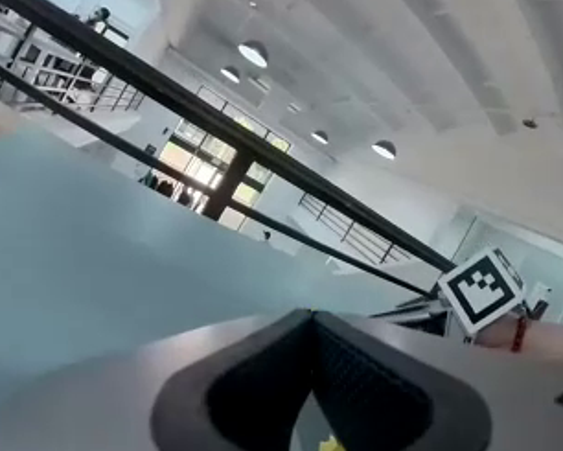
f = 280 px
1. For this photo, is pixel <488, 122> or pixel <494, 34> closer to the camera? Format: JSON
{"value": "pixel <494, 34>"}
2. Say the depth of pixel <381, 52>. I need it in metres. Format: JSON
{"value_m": 3.69}
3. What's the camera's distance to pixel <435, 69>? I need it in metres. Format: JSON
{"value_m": 3.39}
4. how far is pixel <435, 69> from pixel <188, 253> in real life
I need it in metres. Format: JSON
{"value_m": 4.51}
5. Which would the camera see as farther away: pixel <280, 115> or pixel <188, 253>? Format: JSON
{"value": "pixel <280, 115>"}
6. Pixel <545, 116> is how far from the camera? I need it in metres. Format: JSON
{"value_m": 2.70}
